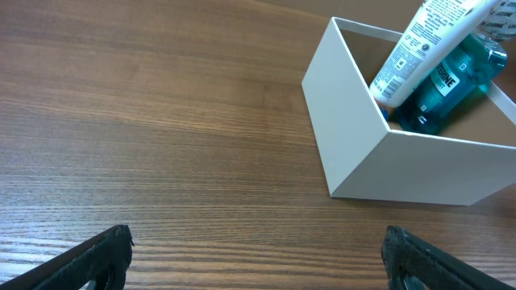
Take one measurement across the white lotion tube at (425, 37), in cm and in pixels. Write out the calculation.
True span: about 5.4 cm
Edges: (410, 22), (444, 56)
Apparent span = sqrt((444 - 410)^2 + (56 - 22)^2) = 48 px
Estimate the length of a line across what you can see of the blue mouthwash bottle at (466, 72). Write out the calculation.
True span: about 4.7 cm
Edges: (449, 54), (479, 85)
Apparent span = sqrt((479 - 449)^2 + (85 - 54)^2) = 43 px
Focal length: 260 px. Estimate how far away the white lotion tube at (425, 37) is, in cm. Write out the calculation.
Distance = focal length * true span / apparent span = 260 * 5.4 / 48 = 29.2 cm
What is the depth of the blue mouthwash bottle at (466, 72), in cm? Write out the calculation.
Distance = focal length * true span / apparent span = 260 * 4.7 / 43 = 28.4 cm
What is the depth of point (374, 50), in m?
0.344
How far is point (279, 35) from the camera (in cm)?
46.5
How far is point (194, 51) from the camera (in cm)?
37.6
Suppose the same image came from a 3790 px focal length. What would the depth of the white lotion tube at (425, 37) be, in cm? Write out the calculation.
Distance = focal length * true span / apparent span = 3790 * 5.4 / 48 = 426.4 cm
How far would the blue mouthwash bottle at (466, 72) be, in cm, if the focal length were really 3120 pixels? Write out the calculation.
Distance = focal length * true span / apparent span = 3120 * 4.7 / 43 = 341.0 cm
